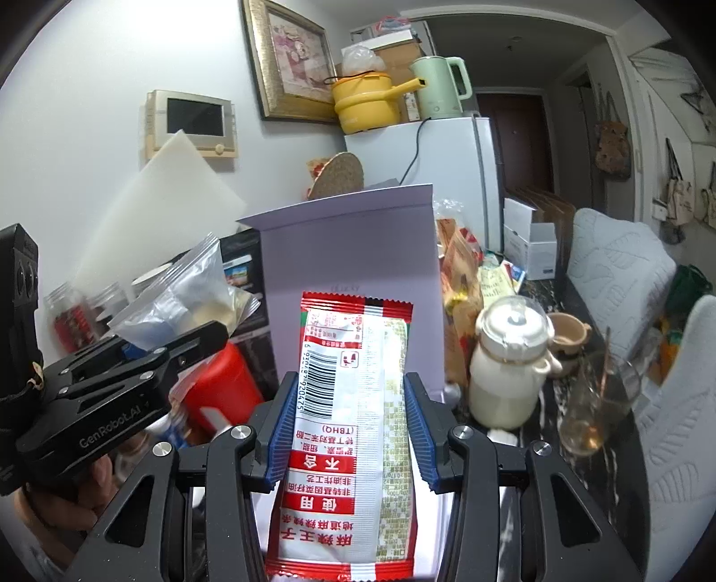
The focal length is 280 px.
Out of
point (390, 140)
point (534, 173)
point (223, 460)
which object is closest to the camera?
point (223, 460)

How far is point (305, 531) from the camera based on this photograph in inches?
2.96

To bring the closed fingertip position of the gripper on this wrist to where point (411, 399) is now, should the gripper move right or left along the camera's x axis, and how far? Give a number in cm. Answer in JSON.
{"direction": "right", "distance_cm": 2.2}

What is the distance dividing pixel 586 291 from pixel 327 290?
0.635 meters

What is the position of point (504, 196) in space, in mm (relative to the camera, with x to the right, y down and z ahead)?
(507, -364, 766)

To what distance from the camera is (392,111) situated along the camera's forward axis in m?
0.762

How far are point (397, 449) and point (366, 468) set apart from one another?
0.015 meters

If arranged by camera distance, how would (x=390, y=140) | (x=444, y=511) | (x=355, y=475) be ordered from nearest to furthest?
(x=355, y=475), (x=444, y=511), (x=390, y=140)

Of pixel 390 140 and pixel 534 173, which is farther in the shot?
pixel 534 173

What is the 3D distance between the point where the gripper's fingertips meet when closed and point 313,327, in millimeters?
33

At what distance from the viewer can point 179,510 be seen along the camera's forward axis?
0.048 m

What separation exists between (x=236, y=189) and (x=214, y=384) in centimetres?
47.5

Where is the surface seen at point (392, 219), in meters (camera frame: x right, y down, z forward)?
(0.046, -0.099, 0.302)

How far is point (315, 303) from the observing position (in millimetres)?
138

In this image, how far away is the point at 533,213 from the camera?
1.763 feet

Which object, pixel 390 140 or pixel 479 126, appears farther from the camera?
pixel 390 140

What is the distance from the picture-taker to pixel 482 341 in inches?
10.95

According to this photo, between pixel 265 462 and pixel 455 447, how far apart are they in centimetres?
5.6

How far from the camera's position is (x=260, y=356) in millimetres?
382

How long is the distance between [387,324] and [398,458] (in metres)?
0.064

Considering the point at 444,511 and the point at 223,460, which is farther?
the point at 444,511

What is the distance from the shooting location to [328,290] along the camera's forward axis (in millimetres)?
332

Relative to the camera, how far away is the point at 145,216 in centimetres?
35.4

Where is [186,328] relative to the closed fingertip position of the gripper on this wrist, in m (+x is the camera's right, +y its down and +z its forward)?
(-0.106, -0.022, 0.022)

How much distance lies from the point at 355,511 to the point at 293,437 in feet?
0.125

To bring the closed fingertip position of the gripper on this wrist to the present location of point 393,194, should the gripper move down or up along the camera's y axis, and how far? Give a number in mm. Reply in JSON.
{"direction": "up", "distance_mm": 151}

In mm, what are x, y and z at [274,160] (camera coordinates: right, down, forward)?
(-215, -404, 671)
